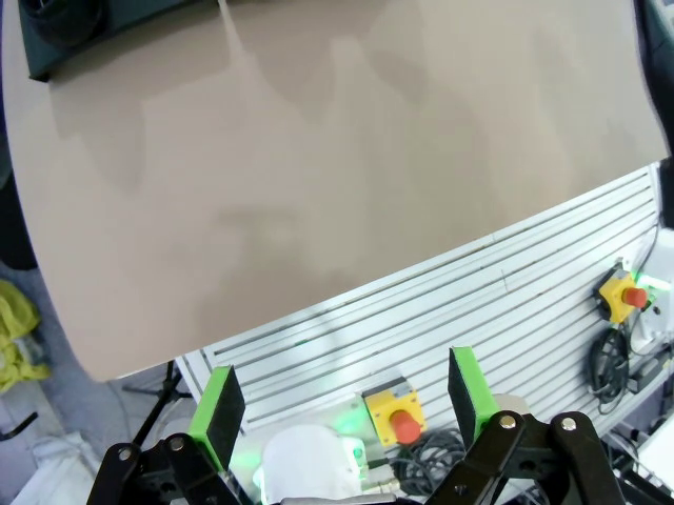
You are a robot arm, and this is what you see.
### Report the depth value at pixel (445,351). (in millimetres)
599

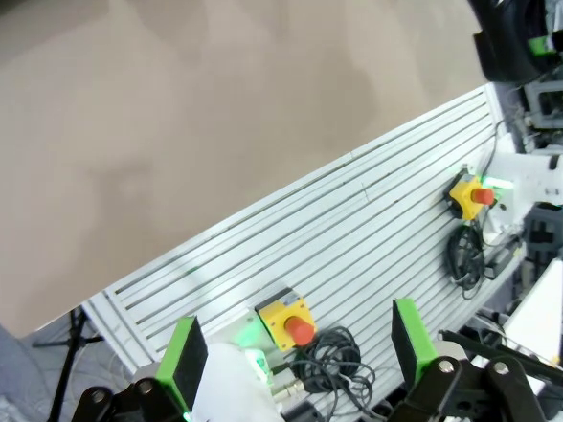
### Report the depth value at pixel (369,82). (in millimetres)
463

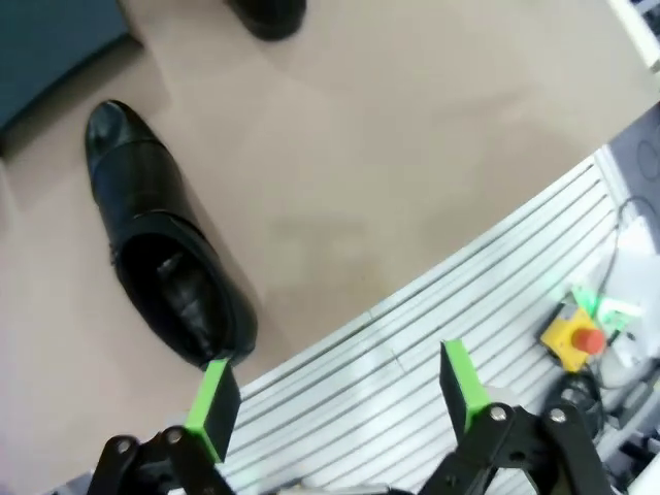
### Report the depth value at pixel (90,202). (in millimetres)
320

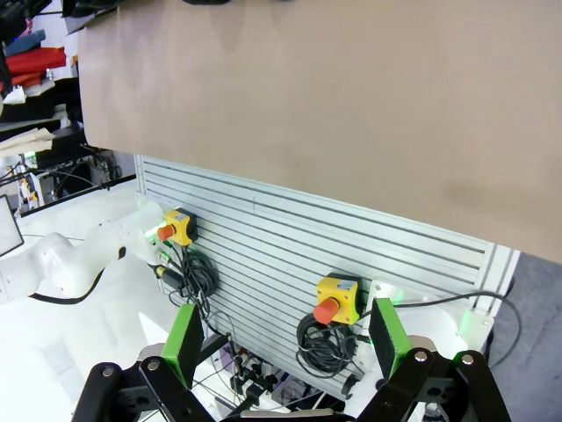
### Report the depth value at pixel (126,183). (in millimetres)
1208

